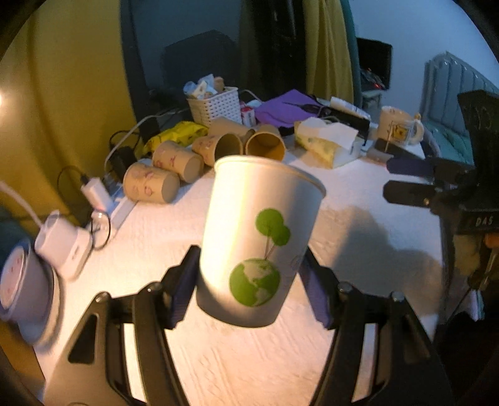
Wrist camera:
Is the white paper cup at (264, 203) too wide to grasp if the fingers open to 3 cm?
yes
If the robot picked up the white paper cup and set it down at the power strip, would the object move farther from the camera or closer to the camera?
farther
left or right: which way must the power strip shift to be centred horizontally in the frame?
right
